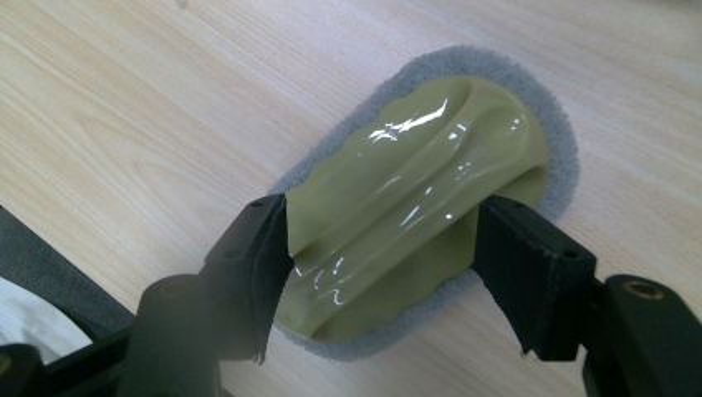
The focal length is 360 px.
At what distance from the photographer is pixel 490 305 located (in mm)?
154

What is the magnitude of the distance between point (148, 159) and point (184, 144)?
0.023 m

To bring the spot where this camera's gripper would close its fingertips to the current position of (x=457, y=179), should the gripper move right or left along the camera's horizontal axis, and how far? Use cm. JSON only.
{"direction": "right", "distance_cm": 1.8}

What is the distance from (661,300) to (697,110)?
11.3 centimetres

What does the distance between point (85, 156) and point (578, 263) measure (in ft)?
0.732

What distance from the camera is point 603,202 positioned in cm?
14.1

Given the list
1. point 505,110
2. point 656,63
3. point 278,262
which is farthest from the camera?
point 656,63

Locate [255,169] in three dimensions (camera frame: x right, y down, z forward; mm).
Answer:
(-44, -13, 169)

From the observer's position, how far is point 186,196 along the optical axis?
0.179 meters

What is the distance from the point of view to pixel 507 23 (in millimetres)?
141

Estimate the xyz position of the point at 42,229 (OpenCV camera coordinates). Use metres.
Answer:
(-0.173, 0.017, 0.200)

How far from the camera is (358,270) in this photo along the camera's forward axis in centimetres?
9.4

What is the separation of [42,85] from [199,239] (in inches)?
4.76

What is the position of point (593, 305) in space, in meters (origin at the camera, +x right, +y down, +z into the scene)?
(0.046, 0.020, 0.068)

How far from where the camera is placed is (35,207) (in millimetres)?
200

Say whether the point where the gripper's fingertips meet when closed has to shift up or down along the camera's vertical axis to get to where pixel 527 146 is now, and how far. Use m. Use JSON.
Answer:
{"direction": "up", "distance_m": 0.022}

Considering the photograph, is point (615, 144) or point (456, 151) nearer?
point (456, 151)

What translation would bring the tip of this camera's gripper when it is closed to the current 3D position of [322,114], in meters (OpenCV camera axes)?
(-0.021, -0.044, 0.048)

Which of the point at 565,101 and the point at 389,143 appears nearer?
the point at 389,143

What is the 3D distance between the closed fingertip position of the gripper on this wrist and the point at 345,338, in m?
0.042

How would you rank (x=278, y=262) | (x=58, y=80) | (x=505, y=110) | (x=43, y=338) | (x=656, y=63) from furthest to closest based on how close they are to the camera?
(x=43, y=338) > (x=58, y=80) > (x=656, y=63) > (x=505, y=110) > (x=278, y=262)

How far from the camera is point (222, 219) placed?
0.176 metres

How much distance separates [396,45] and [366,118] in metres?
0.050

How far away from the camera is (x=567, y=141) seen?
12.2 centimetres

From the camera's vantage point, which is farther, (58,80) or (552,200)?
(58,80)

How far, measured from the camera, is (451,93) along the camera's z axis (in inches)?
3.94

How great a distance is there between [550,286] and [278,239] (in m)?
0.061
